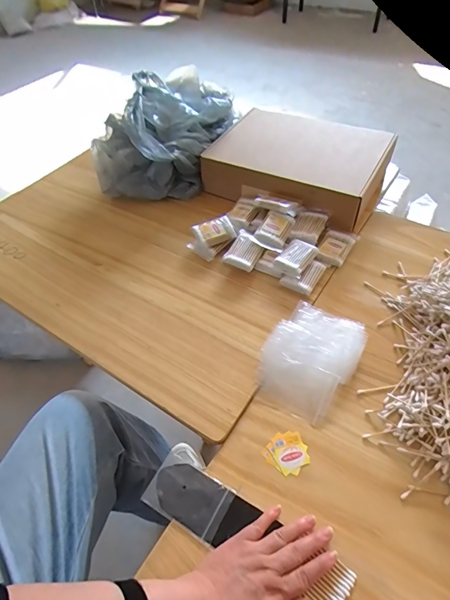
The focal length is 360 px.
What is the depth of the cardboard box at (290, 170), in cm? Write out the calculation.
Edges: (202, 153), (378, 201)
Real size ~ 40.8 cm
Size in pixels = sqrt((378 - 202)**2 + (201 - 153)**2) = 182 px
Distance = focal length * real size / size in pixels = 360 * 40.8 / 182 = 80.7 cm
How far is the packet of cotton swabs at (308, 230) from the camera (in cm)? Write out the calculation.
Edges: (295, 222), (325, 228)
Real size ~ 6.1 cm
Size in pixels = sqrt((325 - 295)**2 + (228 - 222)**2) = 31 px
Distance = focal length * real size / size in pixels = 360 * 6.1 / 31 = 70.8 cm
